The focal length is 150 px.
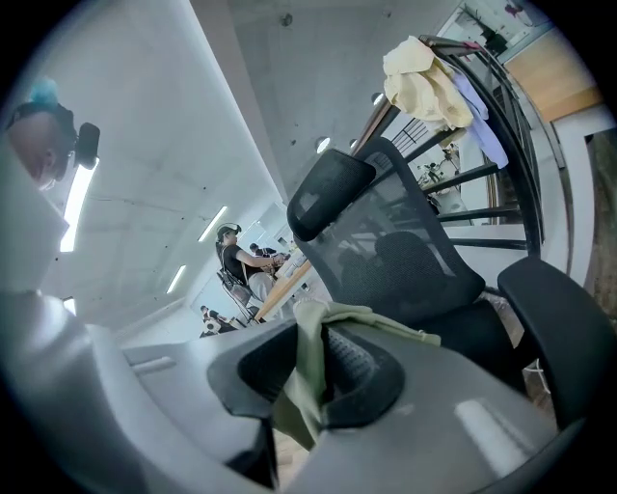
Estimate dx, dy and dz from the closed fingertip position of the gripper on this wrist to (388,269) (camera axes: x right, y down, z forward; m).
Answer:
(0.240, 0.012, 0.285)

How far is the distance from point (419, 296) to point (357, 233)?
10.40 inches

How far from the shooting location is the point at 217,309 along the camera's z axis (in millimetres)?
4286

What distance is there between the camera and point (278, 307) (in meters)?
0.809

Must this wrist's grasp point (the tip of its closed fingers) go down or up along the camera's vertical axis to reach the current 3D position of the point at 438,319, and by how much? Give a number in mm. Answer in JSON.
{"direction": "down", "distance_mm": 159}

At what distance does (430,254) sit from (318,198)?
36.2 cm

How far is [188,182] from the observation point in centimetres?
261.7

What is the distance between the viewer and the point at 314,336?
0.094 m

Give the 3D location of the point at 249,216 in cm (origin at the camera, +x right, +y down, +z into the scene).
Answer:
(-200.2, -102.4, 460.0)

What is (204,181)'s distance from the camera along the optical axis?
9.926 feet

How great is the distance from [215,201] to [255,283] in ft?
12.859

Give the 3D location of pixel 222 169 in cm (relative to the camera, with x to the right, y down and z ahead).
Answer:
(-224.0, -200.9, 316.4)

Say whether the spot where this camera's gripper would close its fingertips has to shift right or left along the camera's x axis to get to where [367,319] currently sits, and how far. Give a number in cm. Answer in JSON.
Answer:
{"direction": "right", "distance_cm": 5.2}

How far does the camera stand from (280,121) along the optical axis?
108.41 inches

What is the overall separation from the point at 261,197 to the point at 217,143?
2257 mm

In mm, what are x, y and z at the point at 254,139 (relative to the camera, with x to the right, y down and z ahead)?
(-683, -1336, 1498)

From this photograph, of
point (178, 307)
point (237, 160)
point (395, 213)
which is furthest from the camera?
point (178, 307)

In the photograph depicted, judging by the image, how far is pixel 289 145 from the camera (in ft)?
12.368

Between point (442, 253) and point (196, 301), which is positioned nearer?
point (442, 253)

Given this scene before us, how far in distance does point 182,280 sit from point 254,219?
341.3cm

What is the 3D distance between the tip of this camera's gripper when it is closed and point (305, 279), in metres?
0.707

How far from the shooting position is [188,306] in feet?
14.097

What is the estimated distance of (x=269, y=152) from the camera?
1.980 metres

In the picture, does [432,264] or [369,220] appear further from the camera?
[369,220]

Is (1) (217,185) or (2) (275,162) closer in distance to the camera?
(2) (275,162)

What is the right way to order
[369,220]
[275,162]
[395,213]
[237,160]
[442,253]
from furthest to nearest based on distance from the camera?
[237,160] > [275,162] > [369,220] > [395,213] > [442,253]

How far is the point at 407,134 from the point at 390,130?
711 millimetres
